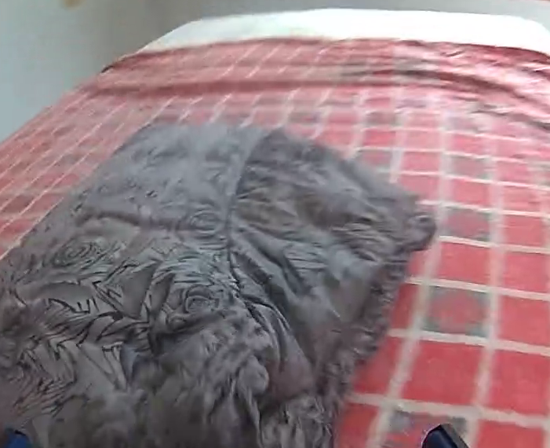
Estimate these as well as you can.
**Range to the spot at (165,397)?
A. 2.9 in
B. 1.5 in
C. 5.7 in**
C

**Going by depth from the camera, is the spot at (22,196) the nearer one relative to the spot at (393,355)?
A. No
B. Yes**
A

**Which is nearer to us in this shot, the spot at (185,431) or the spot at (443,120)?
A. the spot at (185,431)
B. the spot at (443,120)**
A

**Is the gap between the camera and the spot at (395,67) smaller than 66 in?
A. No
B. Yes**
B

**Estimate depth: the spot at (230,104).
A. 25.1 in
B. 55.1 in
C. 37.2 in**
A

